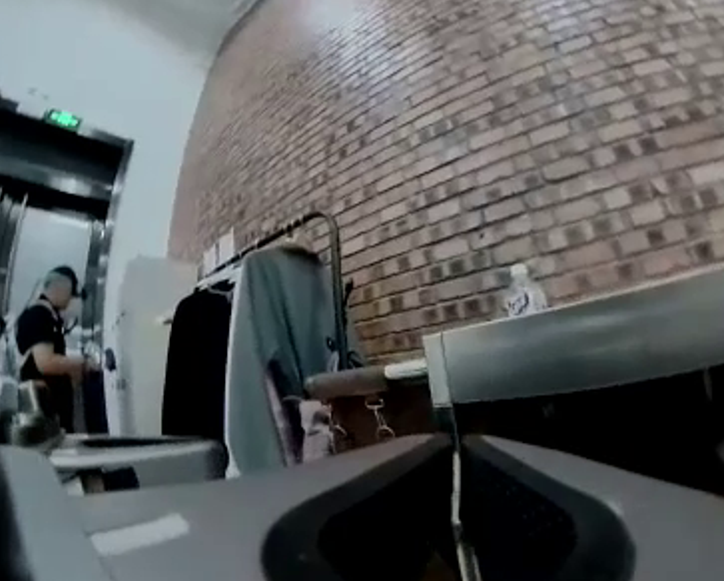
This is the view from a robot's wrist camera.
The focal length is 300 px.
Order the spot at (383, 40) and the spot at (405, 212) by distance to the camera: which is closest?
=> The spot at (405, 212).
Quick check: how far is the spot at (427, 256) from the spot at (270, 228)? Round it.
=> 0.92 metres.
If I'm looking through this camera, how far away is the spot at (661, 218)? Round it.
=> 0.45 metres.
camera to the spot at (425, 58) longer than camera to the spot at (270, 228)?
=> No.
